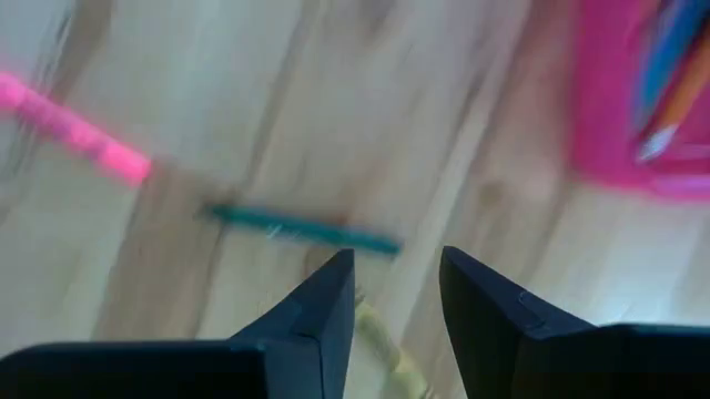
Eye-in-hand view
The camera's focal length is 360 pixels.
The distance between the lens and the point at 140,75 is 14.8 centimeters.
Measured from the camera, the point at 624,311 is 18.5 centimeters away.
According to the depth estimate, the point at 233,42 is 15.3 centimeters from the camera.
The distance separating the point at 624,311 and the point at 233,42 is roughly 23.1 centimeters.
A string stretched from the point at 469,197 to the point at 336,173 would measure 6.4 centimeters.
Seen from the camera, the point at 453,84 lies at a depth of 16.7 centimeters.
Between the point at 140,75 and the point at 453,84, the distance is 13.6 centimeters.
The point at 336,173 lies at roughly 16.1 centimeters from the camera.
